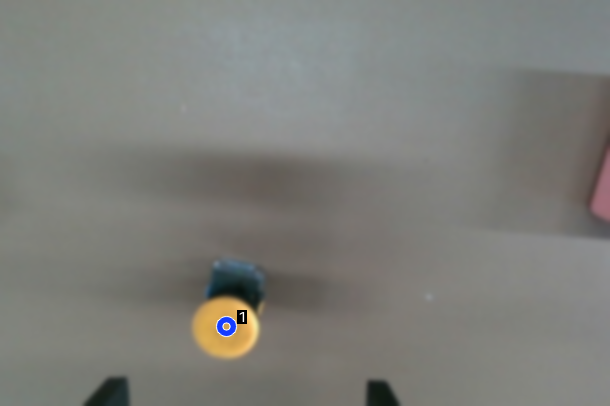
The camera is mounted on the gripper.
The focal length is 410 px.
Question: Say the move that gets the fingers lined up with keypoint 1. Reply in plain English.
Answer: Correction is 1.9 cm left and 0.4 cm up.

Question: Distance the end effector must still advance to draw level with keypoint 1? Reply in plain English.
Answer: Around 7.1 cm to go.

